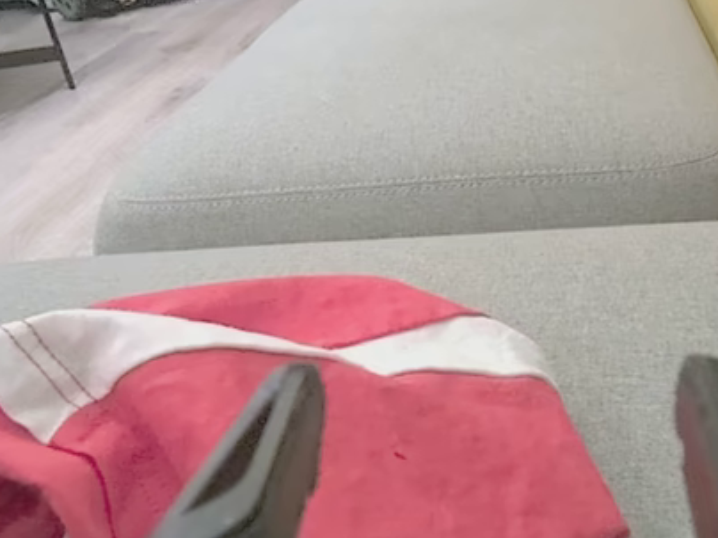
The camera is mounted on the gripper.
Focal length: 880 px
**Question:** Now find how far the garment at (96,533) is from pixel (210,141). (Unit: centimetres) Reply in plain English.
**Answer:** It's about 61 centimetres.

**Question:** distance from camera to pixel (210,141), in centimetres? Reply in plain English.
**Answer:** The camera is 78 centimetres from pixel (210,141).

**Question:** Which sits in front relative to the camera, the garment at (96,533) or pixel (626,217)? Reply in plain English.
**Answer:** Should be the garment at (96,533).

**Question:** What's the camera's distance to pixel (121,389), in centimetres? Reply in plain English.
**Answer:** It's about 23 centimetres away.

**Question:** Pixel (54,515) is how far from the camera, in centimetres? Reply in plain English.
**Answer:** It's 22 centimetres away.

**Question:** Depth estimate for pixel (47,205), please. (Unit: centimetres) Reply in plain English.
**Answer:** I'd estimate 175 centimetres.

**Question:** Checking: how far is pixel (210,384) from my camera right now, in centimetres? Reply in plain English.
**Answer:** Its depth is about 23 centimetres.

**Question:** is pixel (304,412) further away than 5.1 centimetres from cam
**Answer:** yes

